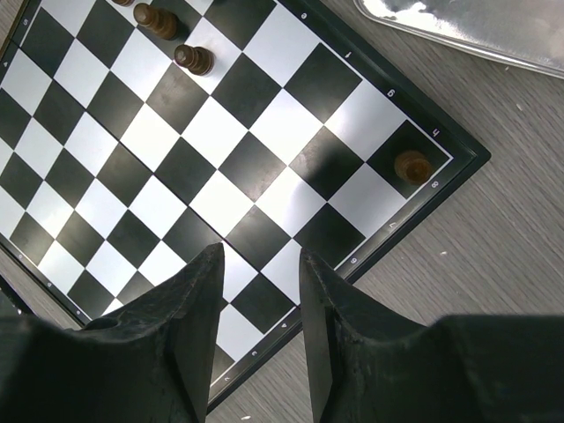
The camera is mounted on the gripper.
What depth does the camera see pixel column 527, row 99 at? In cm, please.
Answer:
21.0 cm
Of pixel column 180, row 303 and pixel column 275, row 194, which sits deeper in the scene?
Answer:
Pixel column 275, row 194
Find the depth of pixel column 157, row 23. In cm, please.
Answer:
20.8 cm
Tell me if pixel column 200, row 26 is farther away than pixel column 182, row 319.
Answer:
Yes
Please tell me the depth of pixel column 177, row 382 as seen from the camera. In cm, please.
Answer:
7.4 cm
